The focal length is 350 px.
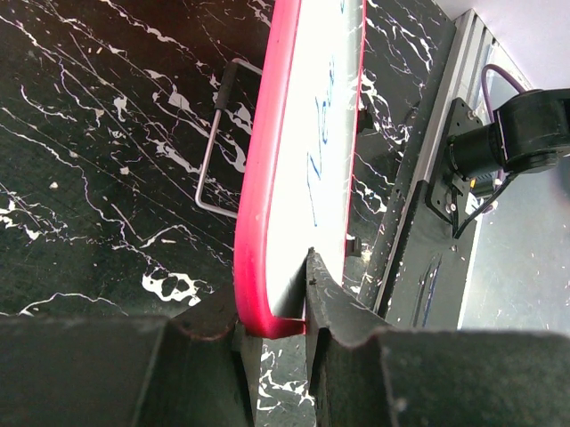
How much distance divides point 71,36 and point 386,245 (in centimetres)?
36.8

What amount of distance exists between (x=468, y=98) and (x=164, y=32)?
0.47 meters

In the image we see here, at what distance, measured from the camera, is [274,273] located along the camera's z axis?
0.09 m

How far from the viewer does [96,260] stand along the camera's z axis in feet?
0.83

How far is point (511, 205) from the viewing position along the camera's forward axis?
1.843 feet

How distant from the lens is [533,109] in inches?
14.85

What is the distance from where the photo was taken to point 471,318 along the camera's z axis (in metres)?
0.46

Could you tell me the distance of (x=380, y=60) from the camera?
45.7 centimetres

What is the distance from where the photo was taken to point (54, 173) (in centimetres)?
24.7

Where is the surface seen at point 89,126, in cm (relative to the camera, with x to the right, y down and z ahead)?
(-15.1, -6.9, 26.4)

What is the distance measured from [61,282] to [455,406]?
0.890 ft

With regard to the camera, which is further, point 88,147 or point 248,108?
point 248,108

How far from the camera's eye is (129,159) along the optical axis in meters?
0.28

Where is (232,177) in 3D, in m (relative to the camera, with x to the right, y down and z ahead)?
(-0.050, -0.036, 0.318)

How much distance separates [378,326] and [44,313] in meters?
0.24

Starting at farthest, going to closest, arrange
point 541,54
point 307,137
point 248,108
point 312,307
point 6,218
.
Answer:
1. point 541,54
2. point 248,108
3. point 6,218
4. point 307,137
5. point 312,307

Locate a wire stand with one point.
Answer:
[211, 137]
